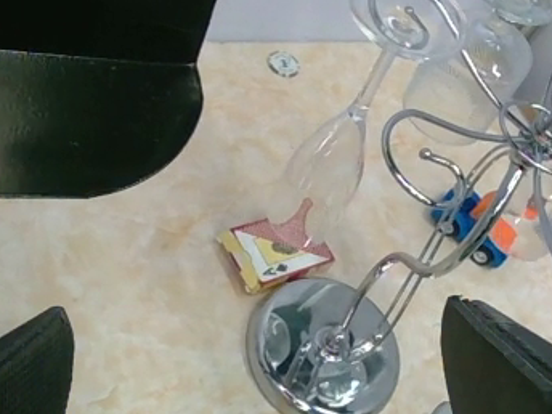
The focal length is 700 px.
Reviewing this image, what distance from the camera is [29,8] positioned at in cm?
13.4

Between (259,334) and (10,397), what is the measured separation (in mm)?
517

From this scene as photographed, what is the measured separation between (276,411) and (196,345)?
9.1 centimetres

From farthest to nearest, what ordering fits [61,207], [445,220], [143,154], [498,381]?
[445,220] > [61,207] > [143,154] > [498,381]

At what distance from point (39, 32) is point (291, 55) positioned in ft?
2.473

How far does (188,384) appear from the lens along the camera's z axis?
586 millimetres

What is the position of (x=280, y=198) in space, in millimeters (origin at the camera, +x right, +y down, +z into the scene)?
(3, -9, 721)

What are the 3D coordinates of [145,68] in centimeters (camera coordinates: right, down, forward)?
(-2.8, -3.0, 15.1)

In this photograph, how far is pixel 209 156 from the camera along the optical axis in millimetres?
736

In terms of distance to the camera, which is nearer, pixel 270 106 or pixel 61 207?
pixel 61 207

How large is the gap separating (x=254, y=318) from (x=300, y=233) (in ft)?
0.358

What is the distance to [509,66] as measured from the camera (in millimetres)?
466

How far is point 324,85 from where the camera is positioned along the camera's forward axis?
2.826 feet

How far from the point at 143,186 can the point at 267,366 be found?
217mm

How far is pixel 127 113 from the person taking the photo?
148mm

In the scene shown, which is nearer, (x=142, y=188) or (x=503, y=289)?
(x=142, y=188)

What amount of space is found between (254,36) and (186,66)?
0.727 m

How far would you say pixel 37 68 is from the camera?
14.0cm

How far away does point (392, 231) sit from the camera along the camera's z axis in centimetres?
76.4

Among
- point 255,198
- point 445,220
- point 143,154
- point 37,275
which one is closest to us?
point 143,154

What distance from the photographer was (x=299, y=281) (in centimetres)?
66.2

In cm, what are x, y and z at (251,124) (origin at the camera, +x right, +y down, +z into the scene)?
(-2.9, -9.2, 78.2)

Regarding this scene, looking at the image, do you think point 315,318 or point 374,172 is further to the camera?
point 374,172
